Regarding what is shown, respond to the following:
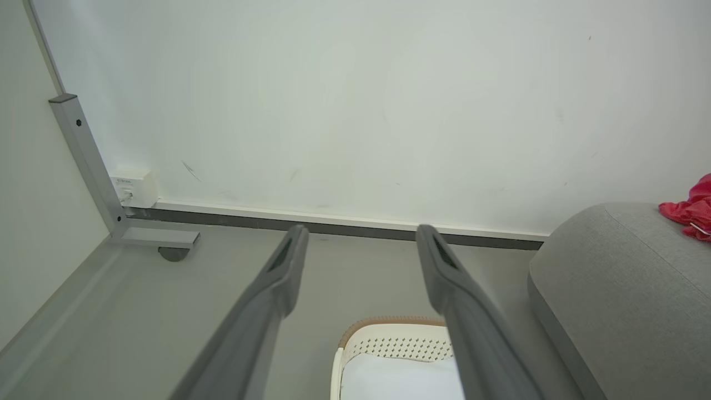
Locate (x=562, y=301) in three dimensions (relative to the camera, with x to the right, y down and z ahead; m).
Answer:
(0.425, 0.187, 0.547)

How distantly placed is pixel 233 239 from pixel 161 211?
21.5 centimetres

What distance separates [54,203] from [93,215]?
0.089 metres

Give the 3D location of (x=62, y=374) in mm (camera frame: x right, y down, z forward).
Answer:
(-519, 287, 437)

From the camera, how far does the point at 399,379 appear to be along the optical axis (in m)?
0.476

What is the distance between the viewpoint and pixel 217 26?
0.518 metres

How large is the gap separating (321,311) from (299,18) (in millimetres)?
615

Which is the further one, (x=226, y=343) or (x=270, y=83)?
(x=270, y=83)

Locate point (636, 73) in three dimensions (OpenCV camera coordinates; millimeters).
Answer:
(643, -319, 585)

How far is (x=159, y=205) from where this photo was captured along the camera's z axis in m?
0.729

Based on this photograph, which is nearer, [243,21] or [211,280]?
[243,21]

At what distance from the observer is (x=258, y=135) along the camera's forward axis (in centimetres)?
64.9

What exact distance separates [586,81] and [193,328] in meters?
1.017

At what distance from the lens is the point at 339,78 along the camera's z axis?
1.910ft

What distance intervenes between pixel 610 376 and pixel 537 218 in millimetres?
496

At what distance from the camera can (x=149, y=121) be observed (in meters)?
0.617

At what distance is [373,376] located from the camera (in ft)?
1.534

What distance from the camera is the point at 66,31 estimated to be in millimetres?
502

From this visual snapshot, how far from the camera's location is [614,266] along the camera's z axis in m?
0.457

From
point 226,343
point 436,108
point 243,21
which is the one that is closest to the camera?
point 226,343

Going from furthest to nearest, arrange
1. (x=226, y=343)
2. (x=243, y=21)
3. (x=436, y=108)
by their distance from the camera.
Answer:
1. (x=436, y=108)
2. (x=243, y=21)
3. (x=226, y=343)

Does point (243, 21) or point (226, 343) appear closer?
point (226, 343)

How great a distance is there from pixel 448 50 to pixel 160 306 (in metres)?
0.819
